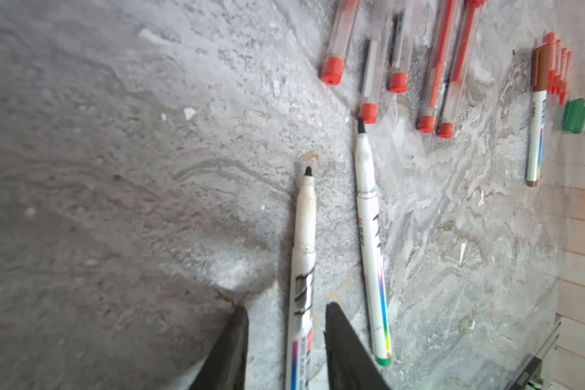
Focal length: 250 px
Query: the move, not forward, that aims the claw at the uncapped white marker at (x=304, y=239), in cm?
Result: 0.9 centimetres right and 1.8 centimetres up, roughly.
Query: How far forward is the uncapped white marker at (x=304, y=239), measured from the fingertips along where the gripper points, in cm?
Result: Around 2.2 centimetres to go.
